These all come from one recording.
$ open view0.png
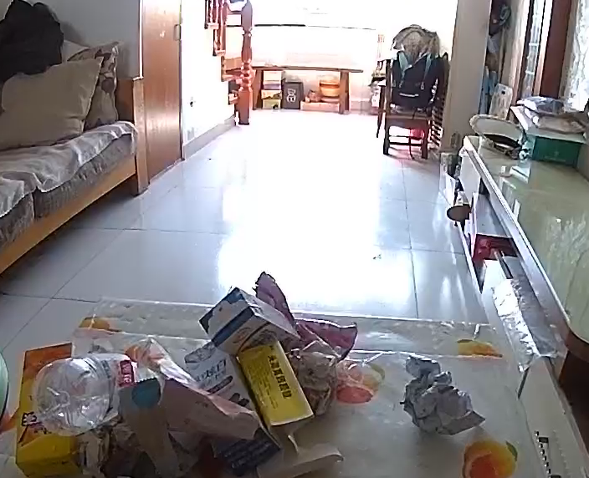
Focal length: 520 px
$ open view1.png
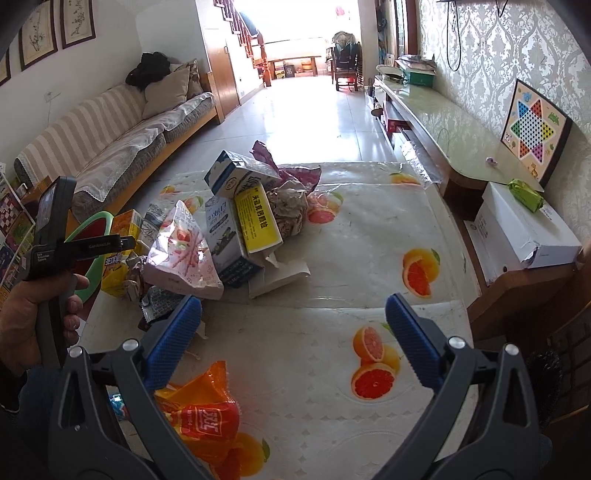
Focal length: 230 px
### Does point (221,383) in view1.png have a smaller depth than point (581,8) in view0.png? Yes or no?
Yes

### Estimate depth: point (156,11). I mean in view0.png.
2.50 m

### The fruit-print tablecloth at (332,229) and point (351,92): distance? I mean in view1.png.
2.90 m

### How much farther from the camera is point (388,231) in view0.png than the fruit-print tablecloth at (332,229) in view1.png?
1.81 m

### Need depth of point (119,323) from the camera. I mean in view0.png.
0.63 m

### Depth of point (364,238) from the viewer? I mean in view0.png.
2.05 m

